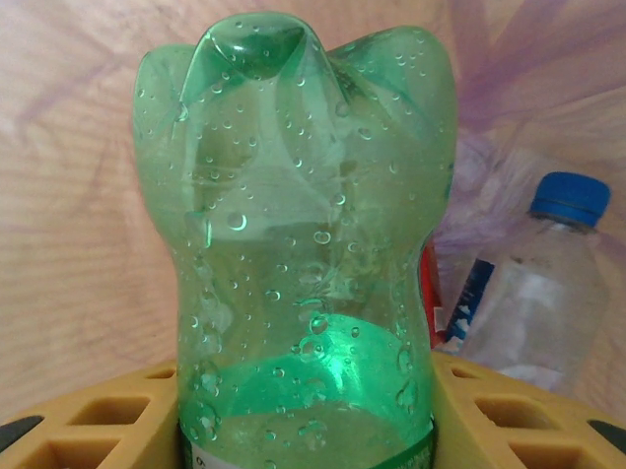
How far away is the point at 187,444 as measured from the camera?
0.066m

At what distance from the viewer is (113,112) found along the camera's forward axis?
0.414 feet

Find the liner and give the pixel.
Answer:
(77, 147)

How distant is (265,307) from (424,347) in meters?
0.033

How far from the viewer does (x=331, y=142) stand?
0.068m

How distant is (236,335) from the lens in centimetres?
6.6

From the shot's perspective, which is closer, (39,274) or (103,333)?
(39,274)

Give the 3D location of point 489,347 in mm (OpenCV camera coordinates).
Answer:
(84, 54, 185)

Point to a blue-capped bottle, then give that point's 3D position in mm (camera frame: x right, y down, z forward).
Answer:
(539, 295), at (105, 28, 180)

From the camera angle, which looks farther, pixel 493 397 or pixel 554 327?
pixel 554 327

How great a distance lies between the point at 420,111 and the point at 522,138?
0.546 ft

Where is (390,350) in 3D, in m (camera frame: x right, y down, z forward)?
(0.014, 0.020, 0.068)

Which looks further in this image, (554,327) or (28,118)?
(554,327)

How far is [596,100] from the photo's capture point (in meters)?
0.143

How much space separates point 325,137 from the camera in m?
0.068

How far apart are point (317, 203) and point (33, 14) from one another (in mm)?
86

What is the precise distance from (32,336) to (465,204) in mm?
216

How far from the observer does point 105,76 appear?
11.5 cm

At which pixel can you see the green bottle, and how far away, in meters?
[303,244], 0.067 meters

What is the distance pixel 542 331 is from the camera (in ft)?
0.589
